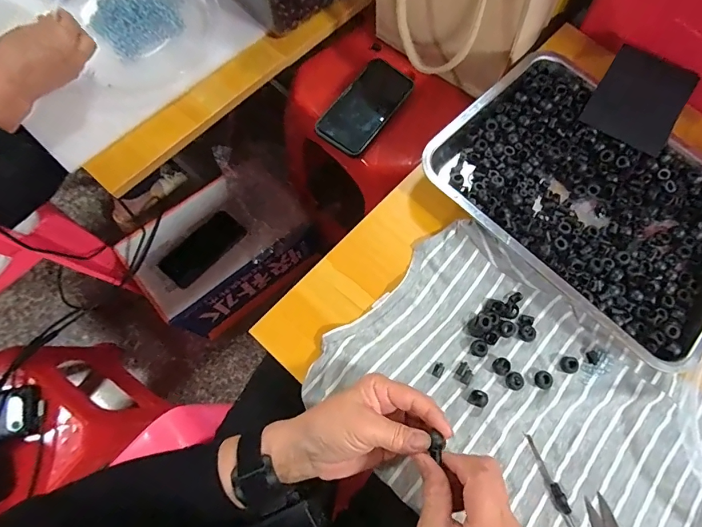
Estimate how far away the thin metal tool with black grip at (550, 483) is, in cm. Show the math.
Endpoints: (526, 434), (572, 526)
True size ≈ 9.7 cm
Size in the image = √((572 − 526)² + (526 − 434)²) = 103 px
Focal length ≈ 400 px
Depth = focal length × true size ÷ size in the image = 400 × 9.7 ÷ 103 = 37.7 cm
